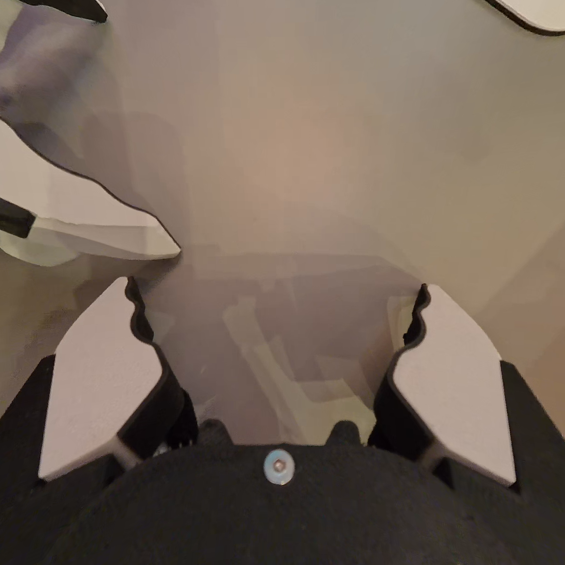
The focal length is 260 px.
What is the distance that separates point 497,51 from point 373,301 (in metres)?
0.17

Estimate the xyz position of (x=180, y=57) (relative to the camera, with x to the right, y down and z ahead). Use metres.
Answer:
(-0.059, -0.129, 0.151)

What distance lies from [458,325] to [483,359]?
0.050 feet

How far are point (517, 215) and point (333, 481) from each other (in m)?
0.17

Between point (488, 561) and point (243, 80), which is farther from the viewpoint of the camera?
point (243, 80)

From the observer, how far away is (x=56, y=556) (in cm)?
3.7

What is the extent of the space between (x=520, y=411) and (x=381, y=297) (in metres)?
0.07

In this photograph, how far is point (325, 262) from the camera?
13.6 centimetres

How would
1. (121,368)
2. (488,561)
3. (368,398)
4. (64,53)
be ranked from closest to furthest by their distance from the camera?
(488,561) < (121,368) < (368,398) < (64,53)

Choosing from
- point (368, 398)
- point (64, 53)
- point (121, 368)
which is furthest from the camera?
point (64, 53)

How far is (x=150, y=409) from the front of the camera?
61 mm

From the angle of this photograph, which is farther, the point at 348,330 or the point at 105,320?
the point at 348,330

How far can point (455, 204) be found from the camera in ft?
0.47

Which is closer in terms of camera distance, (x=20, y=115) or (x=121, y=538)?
(x=121, y=538)

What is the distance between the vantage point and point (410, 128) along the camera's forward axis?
149mm

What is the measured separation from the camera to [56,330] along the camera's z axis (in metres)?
0.13

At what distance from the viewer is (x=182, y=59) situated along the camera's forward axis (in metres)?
0.15

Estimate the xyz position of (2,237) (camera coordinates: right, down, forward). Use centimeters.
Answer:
(-11.3, -1.8, 10.2)

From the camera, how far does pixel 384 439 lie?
0.401 ft

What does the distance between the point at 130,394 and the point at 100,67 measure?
0.604ft

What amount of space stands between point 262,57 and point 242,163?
0.217 feet

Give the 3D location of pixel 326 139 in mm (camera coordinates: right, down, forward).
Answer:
(25, -79, 146)

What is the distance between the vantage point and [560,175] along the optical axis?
146 mm
